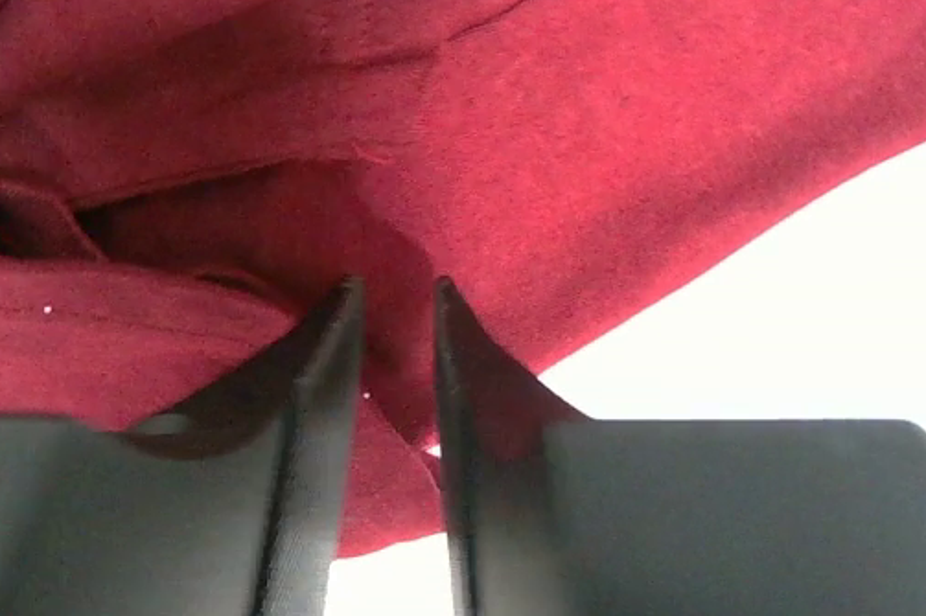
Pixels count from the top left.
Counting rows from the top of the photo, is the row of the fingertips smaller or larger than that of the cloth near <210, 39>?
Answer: larger
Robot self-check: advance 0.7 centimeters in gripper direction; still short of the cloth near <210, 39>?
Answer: yes
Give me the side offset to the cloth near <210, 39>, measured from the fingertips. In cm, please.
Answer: 3.0 centimeters to the left
